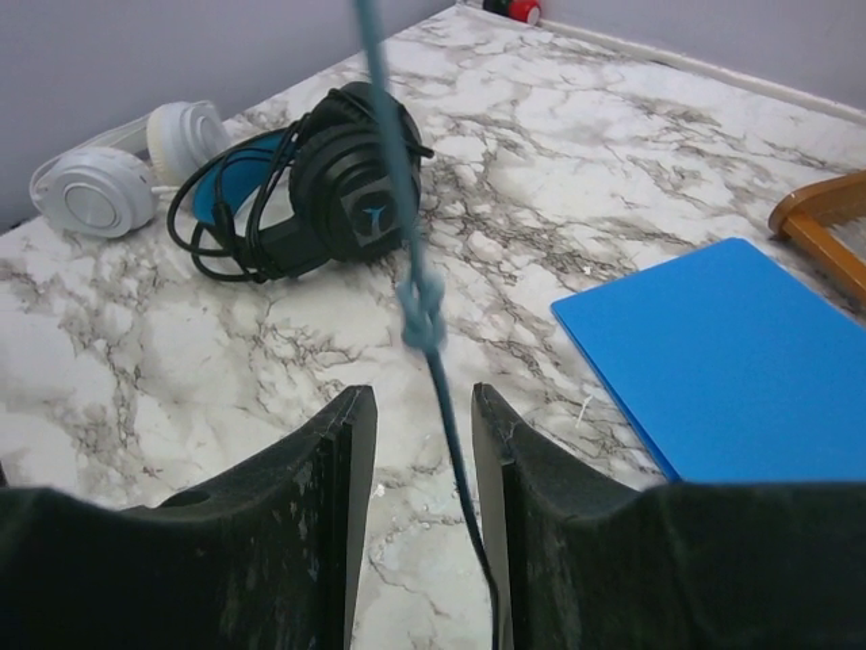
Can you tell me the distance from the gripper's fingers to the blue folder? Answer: Close to 10.2 inches.
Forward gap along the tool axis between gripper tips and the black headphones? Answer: Close to 9.0 inches.
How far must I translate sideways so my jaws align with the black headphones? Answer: For the black headphones: 2.4 inches to the left.
